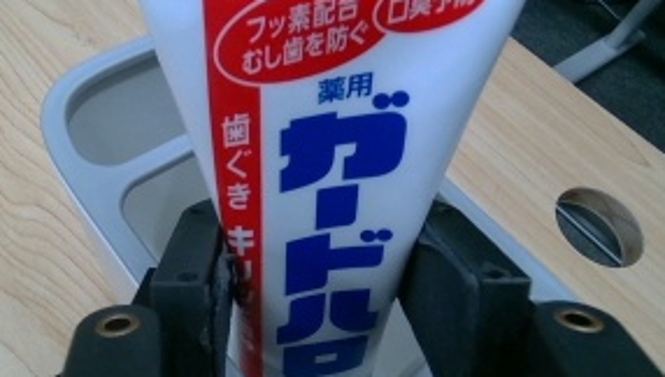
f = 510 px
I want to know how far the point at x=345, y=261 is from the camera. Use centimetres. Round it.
Approx. 8 cm.
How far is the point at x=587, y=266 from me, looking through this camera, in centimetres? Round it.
Approx. 28 cm.
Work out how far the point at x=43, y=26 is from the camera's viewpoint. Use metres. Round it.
Approx. 0.28 m.
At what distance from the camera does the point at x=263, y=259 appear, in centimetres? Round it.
Approx. 8 cm.
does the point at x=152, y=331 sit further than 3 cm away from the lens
Yes.
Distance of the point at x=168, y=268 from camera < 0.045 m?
No.
